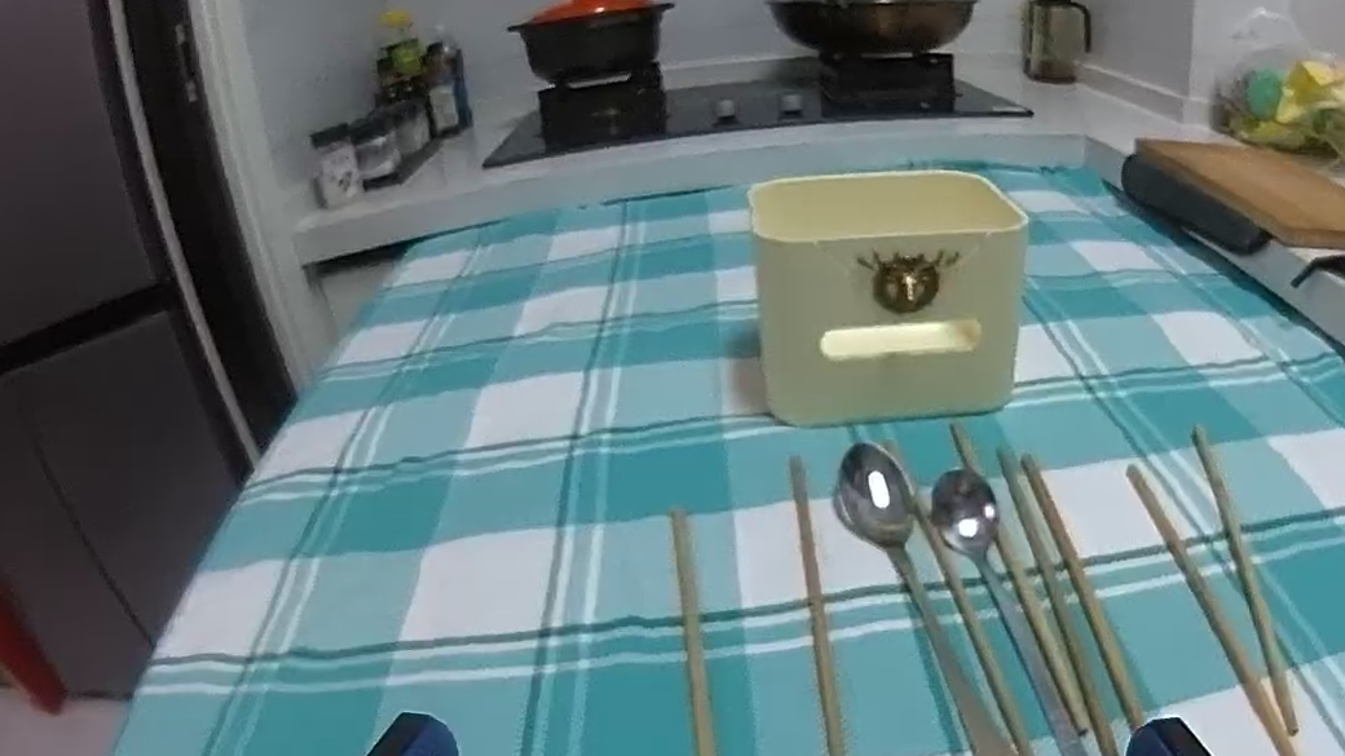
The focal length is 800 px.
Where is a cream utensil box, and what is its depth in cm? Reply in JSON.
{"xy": [890, 279], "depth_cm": 42.9}
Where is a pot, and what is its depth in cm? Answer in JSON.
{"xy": [860, 17], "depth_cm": 94.8}
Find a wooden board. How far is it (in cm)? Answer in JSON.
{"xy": [1262, 186], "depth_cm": 65.3}
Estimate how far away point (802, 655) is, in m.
0.345
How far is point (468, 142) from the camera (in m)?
1.108
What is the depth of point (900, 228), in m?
0.533
